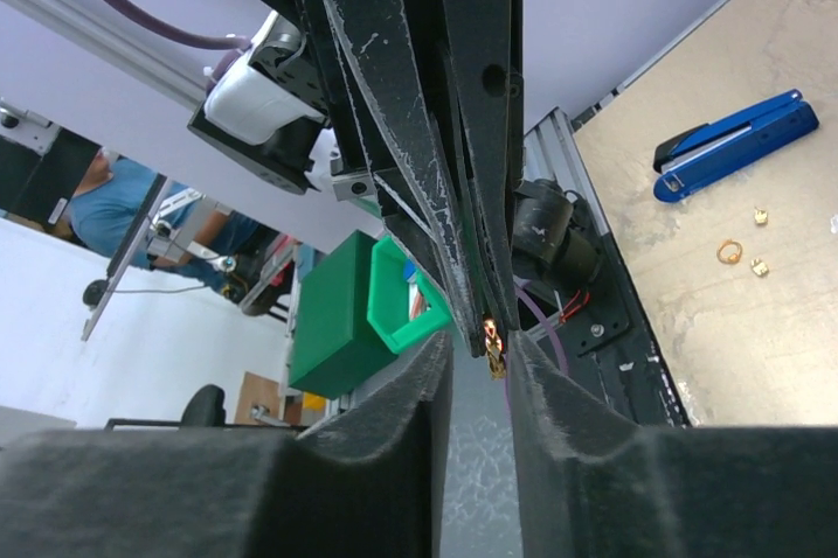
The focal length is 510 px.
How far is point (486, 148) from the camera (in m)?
0.152
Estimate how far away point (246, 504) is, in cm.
3.1
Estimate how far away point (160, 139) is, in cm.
74.0
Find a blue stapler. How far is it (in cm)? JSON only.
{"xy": [721, 146], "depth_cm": 48.4}
